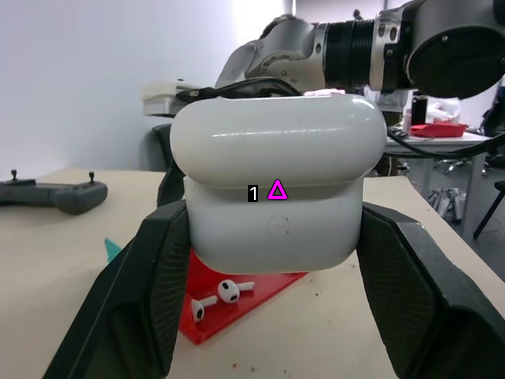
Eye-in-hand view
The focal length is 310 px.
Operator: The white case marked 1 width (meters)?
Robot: 0.050m
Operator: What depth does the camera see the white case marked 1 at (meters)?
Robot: 0.083m
